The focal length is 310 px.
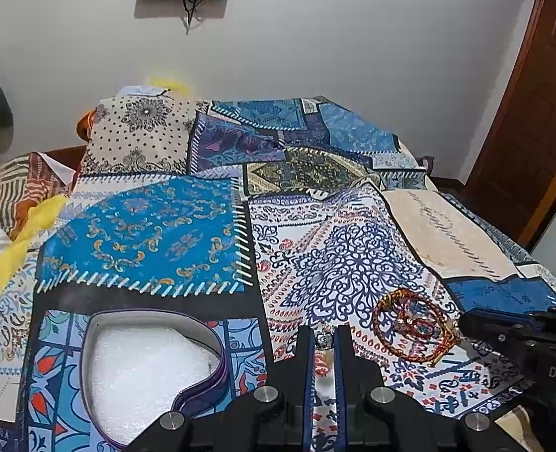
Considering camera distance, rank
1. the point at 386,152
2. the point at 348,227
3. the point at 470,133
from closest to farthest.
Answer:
1. the point at 348,227
2. the point at 386,152
3. the point at 470,133

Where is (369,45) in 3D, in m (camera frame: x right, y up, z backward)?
(0.432, 0.956, -1.344)

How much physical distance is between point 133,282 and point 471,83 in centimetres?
216.2

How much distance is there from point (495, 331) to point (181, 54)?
1.467 m

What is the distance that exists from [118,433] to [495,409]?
8.46 inches

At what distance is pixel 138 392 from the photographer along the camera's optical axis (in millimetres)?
150

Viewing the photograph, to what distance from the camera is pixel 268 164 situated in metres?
0.503

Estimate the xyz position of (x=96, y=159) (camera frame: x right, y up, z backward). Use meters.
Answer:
(-0.354, 0.134, -0.506)

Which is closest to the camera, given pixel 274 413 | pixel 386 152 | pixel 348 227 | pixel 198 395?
pixel 274 413

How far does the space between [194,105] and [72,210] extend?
0.355 meters

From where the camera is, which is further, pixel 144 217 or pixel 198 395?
pixel 144 217

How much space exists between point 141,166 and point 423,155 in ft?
6.132

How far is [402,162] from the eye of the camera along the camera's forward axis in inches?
25.93

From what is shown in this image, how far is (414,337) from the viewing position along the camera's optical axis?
186 millimetres

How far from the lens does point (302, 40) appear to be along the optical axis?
1.276 m

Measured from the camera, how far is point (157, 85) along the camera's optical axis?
1243mm

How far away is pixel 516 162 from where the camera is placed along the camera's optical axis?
1.511 meters

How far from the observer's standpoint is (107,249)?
10.09 inches

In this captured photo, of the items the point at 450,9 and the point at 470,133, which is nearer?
the point at 450,9

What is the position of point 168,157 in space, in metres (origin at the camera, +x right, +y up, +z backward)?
(-0.204, 0.128, -0.531)

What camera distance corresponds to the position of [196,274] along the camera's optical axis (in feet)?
0.874

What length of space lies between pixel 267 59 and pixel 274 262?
1308mm

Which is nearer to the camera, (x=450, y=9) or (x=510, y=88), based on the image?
(x=450, y=9)
